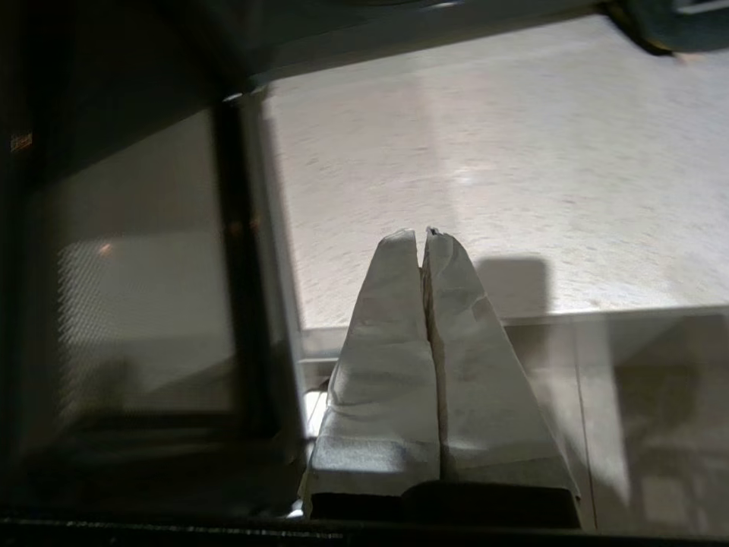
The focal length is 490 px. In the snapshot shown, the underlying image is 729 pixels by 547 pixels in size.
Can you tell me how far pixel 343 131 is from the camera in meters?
0.454

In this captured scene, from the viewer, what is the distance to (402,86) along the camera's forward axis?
45.1 cm

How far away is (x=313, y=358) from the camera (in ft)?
1.353

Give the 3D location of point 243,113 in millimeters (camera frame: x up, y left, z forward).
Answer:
(152, 115, 464)

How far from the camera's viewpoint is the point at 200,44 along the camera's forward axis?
0.403 meters

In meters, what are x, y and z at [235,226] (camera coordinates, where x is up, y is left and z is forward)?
(0.038, 0.103, 0.391)

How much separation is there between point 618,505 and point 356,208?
11.82 inches

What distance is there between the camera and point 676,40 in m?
0.378

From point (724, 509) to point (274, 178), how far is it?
1.404 feet

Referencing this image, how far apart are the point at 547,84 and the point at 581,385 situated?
0.824 ft

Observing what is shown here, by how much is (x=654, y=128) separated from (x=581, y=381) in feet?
0.682

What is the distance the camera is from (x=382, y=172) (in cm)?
43.3

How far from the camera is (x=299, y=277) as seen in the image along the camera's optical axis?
1.399 feet

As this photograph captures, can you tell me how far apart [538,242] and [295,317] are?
208mm

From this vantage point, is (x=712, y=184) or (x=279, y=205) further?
(x=279, y=205)

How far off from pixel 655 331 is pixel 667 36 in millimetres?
233

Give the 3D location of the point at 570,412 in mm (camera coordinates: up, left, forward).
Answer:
(-101, -150, 351)

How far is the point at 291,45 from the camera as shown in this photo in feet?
1.426

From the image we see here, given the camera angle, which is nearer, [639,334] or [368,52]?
[639,334]

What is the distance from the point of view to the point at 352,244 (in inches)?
16.60

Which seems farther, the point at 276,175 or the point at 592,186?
the point at 276,175
